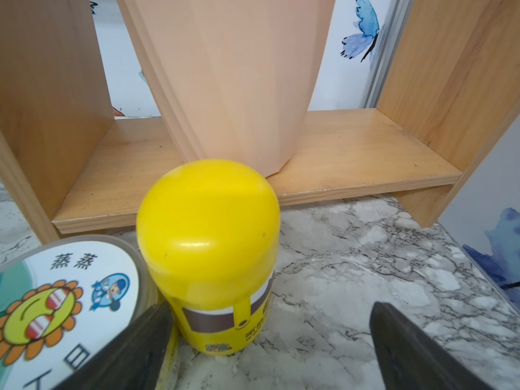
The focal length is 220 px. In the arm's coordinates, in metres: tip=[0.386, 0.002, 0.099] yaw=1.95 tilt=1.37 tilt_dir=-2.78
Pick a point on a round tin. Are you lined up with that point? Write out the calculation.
Round tin: at (46, 297)
Spot straight below the gripper: (257, 381)
Error right in the image ~ -0.099 m
Error up in the image ~ 0.006 m
Image right, in the arm's axes = (cos(yaw), sin(yaw)) = (cos(1.95), sin(1.95)) = (-0.370, 0.929)
Image up, in the arm's axes = (-sin(yaw), cos(yaw)) = (-0.929, -0.370)
Move = error right * image right + error up * image up = -0.099 * (-0.370, 0.929) + 0.006 * (-0.929, -0.370) = (0.031, -0.094) m
Target = tip + move = (0.386, 0.002) + (0.031, -0.094) = (0.417, -0.092) m
Distance to move = sqrt(0.031**2 + (-0.094)**2) = 0.099 m
Lined up (within 0.02 m)? 0.099 >= 0.02, so no
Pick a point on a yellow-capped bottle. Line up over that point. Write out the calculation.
Yellow-capped bottle: at (207, 236)
Spot straight below the gripper: (257, 381)
Error right in the image ~ -0.026 m
Error up in the image ~ 0.017 m
Image right, in the arm's axes = (cos(yaw), sin(yaw)) = (cos(1.95), sin(1.95)) = (-0.370, 0.929)
Image up, in the arm's axes = (-sin(yaw), cos(yaw)) = (-0.929, -0.370)
Move = error right * image right + error up * image up = -0.026 * (-0.370, 0.929) + 0.017 * (-0.929, -0.370) = (-0.006, -0.030) m
Target = tip + move = (0.386, 0.002) + (-0.006, -0.030) = (0.380, -0.028) m
Distance to move = sqrt((-0.006)**2 + (-0.030)**2) = 0.031 m
Lined up before the move (within 0.02 m)? 0.031 >= 0.02, so no
